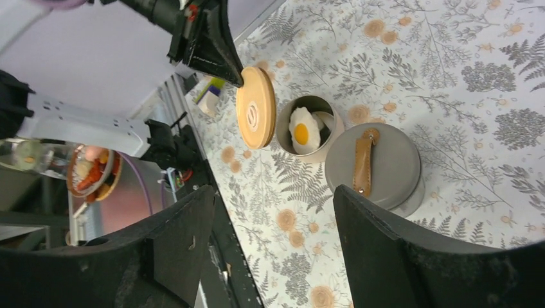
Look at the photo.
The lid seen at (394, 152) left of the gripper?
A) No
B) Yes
A
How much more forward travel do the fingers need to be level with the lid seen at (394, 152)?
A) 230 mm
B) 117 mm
B
